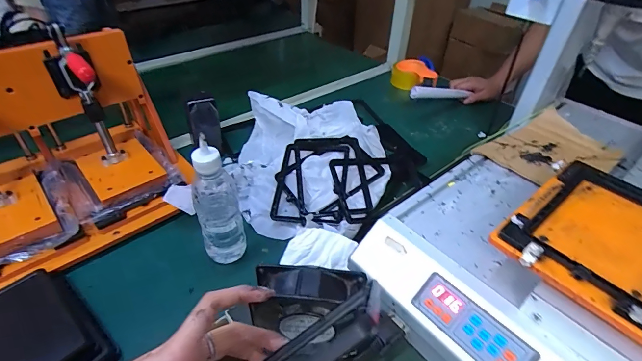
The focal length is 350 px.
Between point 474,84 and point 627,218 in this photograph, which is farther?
point 474,84

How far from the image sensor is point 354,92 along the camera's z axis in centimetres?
98.5

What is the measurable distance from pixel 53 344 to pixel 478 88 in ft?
3.281

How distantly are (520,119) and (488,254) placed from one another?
1.159ft

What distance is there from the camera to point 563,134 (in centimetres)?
55.3

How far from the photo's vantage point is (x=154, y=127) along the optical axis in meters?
0.673

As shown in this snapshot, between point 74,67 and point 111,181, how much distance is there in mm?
194

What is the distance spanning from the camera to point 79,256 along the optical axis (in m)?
0.507

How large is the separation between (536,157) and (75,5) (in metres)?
1.463

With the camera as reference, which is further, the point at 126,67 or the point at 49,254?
the point at 126,67

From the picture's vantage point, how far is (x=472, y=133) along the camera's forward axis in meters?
0.805

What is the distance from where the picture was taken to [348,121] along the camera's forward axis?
2.175 ft

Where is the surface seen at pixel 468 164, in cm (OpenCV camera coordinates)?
(21.9, -2.4, 51.4)

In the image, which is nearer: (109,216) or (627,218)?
(627,218)

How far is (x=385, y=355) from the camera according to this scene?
41.2 cm

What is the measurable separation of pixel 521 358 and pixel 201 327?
0.281m

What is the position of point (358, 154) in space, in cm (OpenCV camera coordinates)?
(6.8, -4.6, 63.1)

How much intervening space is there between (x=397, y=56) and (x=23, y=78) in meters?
0.906

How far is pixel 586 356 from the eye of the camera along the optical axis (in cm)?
29.7

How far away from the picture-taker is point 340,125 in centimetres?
66.7

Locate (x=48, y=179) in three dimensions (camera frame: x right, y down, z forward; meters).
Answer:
(-0.428, -0.002, 0.557)

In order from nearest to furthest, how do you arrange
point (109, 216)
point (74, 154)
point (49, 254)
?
point (49, 254) → point (109, 216) → point (74, 154)

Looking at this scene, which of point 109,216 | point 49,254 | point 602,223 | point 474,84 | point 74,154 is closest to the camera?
point 602,223
